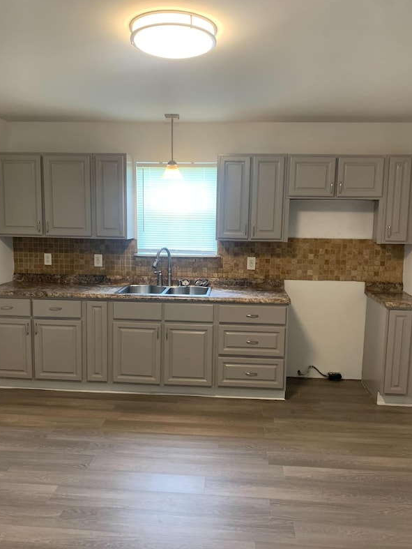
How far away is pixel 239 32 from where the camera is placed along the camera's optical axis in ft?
6.65

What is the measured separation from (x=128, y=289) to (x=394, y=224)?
7.99ft

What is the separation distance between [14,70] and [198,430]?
8.75 ft

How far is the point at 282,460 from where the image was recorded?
271cm

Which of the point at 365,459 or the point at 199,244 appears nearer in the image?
the point at 365,459

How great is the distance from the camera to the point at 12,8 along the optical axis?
1.85 meters

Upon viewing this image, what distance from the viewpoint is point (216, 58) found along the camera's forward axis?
92.9 inches

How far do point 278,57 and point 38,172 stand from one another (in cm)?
242

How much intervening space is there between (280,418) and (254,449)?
54 centimetres

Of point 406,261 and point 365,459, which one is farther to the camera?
point 406,261

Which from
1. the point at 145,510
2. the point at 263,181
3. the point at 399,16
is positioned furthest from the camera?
the point at 263,181

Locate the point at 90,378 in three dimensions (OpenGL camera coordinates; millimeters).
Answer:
(-1016, -913, -3726)

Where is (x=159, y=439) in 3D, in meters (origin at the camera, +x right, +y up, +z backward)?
(-0.32, -1.15, -2.95)

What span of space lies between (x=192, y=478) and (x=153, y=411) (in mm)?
958

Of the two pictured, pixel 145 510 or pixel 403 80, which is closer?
pixel 145 510

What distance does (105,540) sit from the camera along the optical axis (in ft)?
6.55

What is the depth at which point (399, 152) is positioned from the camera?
3893 millimetres

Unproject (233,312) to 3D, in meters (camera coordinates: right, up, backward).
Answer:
(0.23, -0.32, -3.57)

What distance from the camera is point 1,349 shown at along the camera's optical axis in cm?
371

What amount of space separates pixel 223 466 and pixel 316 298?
6.60 feet

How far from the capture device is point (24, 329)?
368cm

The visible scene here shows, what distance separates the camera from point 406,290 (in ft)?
12.9

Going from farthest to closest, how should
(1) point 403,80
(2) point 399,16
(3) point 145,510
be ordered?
(1) point 403,80
(3) point 145,510
(2) point 399,16
